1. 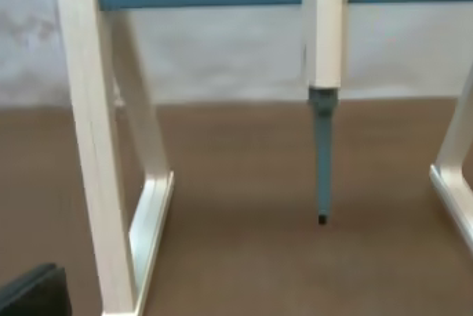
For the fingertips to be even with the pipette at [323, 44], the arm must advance 16.7 cm.
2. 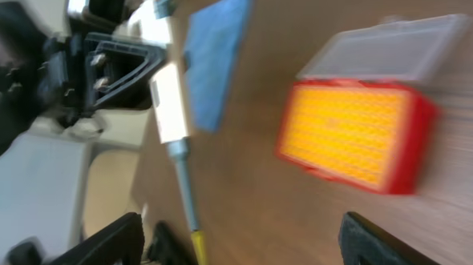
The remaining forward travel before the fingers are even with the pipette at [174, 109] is 13.8 cm.
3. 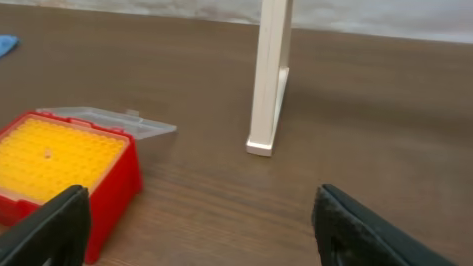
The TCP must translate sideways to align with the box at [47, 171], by 12.2 cm left.
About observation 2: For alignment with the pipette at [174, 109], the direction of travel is left.
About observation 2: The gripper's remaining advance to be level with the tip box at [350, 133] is 13.5 cm.
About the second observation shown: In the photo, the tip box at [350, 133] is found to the right of the gripper.
